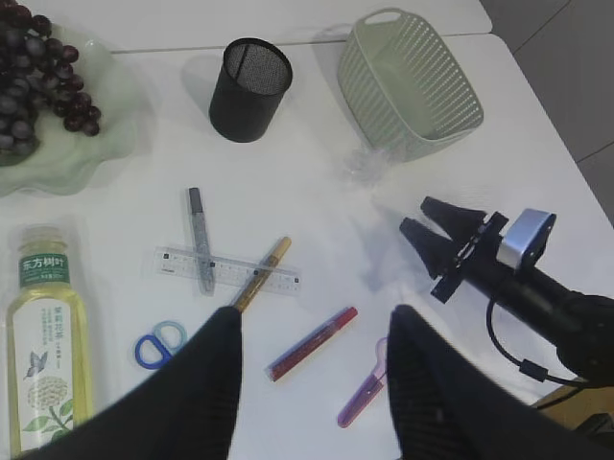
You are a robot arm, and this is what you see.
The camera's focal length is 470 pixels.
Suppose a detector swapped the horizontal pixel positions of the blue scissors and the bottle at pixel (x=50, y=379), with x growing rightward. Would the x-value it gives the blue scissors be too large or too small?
too small
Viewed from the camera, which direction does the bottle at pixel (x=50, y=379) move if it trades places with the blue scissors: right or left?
right
